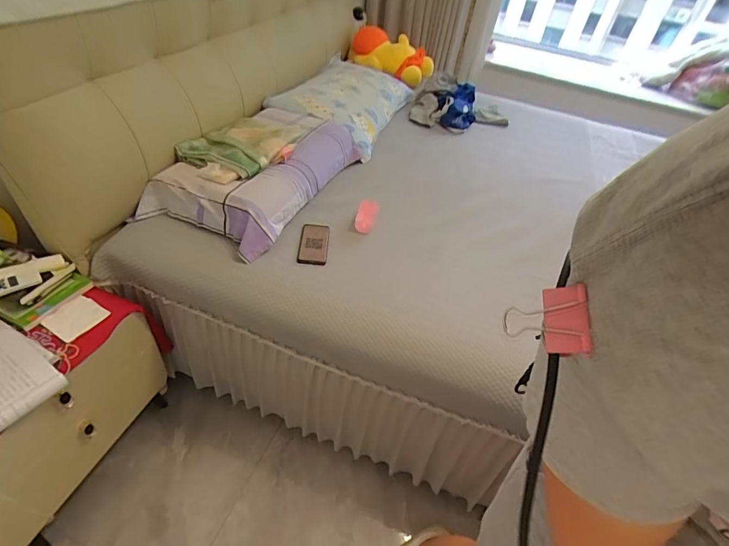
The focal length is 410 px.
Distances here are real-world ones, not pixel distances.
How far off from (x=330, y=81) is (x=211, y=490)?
156.0 cm

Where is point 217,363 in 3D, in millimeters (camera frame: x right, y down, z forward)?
(-409, 252, 1148)

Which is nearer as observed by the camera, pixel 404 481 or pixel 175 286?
pixel 175 286

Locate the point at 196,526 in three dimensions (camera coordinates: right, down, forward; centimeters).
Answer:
(-43.9, 66.3, 107.5)

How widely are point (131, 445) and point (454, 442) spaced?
0.901 meters

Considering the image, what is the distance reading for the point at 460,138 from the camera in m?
1.809

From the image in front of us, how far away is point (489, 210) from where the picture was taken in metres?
1.397

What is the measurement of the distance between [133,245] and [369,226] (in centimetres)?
62.8

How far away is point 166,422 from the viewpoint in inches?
48.38

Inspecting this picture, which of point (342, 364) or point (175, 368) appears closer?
point (342, 364)

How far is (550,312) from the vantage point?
0.201m

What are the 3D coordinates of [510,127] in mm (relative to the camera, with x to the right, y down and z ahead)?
(686, -684, 1932)

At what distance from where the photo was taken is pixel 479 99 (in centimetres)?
205.5

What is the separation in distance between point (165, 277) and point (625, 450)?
1.046 metres

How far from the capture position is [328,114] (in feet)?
5.146

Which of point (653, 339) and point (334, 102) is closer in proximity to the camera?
point (653, 339)

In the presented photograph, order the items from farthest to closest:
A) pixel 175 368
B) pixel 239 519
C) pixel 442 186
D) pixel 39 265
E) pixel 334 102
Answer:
pixel 334 102, pixel 442 186, pixel 175 368, pixel 239 519, pixel 39 265

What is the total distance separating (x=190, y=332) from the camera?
1.099 metres

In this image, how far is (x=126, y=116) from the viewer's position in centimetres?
103.6

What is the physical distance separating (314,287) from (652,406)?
0.871m

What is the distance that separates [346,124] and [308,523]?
4.346 ft

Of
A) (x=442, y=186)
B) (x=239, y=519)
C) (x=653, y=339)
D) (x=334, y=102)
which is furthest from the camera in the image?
(x=334, y=102)

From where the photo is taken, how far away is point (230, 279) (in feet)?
3.340
